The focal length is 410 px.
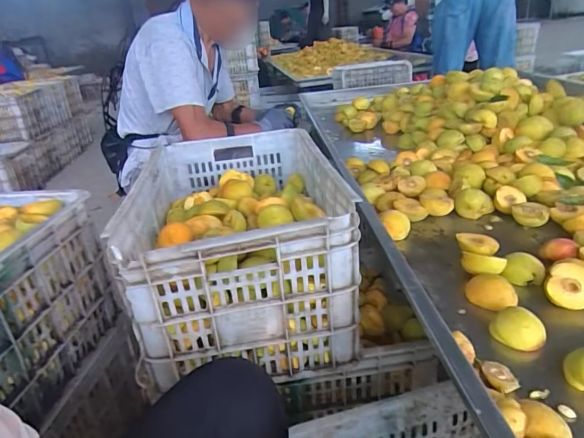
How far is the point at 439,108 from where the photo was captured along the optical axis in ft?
4.536

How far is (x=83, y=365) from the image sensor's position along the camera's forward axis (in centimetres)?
74.2

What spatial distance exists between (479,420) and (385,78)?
2.103 m

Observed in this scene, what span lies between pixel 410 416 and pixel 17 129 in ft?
8.587

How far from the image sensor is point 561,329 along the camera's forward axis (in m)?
0.592

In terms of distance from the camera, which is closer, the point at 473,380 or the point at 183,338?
the point at 473,380

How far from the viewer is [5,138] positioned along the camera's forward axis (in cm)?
234.7

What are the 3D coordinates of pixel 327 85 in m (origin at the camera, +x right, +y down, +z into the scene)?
(0.208, -0.797, 2.445)

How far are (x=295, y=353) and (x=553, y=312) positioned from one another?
1.250ft

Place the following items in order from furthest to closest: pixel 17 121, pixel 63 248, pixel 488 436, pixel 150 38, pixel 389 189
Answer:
pixel 17 121 > pixel 150 38 > pixel 389 189 > pixel 63 248 > pixel 488 436

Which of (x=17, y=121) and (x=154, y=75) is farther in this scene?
(x=17, y=121)

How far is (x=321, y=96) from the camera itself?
7.190 ft

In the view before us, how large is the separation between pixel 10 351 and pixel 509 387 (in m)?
0.638

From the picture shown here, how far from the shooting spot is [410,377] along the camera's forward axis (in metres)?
0.768

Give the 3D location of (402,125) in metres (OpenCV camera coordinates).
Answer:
(0.397, -0.338, 1.490)

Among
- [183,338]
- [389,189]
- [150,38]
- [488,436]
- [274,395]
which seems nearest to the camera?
[488,436]

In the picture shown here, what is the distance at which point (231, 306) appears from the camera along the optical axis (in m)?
0.598

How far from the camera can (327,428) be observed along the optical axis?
607mm

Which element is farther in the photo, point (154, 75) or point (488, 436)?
point (154, 75)

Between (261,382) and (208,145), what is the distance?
0.713 meters

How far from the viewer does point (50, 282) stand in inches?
25.92

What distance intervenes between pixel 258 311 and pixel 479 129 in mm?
842

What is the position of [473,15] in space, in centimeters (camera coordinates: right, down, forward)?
(104.8, -118.1, 237.0)
